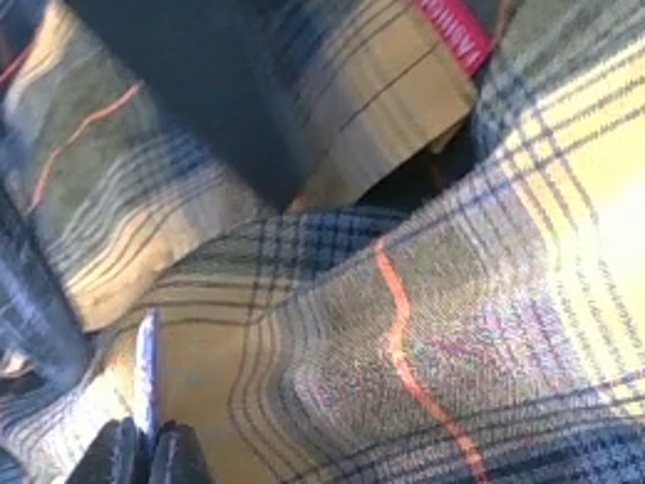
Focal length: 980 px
(1) depth of the point at <207, 127>
Solution: I'd say 7.8 inches.
(2) Ranking the point at <554, 174> and the point at <316, 214> by distance from the camera, which comes out farther?
Solution: The point at <316, 214> is further.
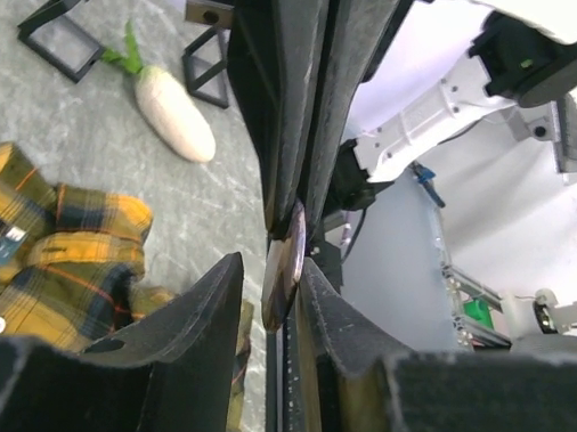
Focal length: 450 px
(3) depth of the point at <235, 301>
Solution: I'd say 5.6 inches.
(4) Ranking the point at <46, 95> and the point at <90, 356> by distance from the camera, which comes out farther?
Solution: The point at <46, 95> is further.
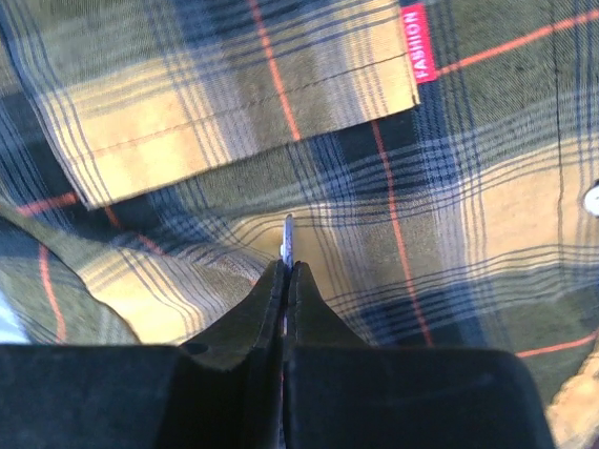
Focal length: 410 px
(5) depth of the point at <324, 65>
Solution: I'd say 5.3 inches.
(6) Ranking the point at <362, 391> and the point at <282, 12> by distance from the camera, which comes out farther?
Solution: The point at <282, 12> is further.
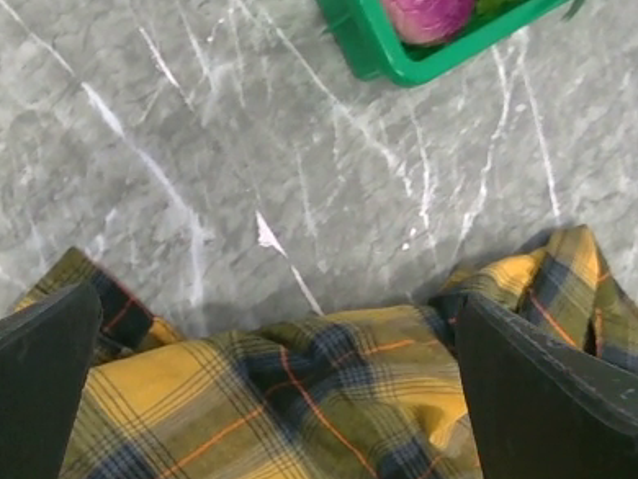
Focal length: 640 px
(7) depth of the point at <123, 147>
Solution: I'd say 12.9 inches.
(8) Ranking the point at <162, 183> and the point at <607, 44> by distance from the camera, which comes out farther?
Solution: The point at <607, 44> is further.
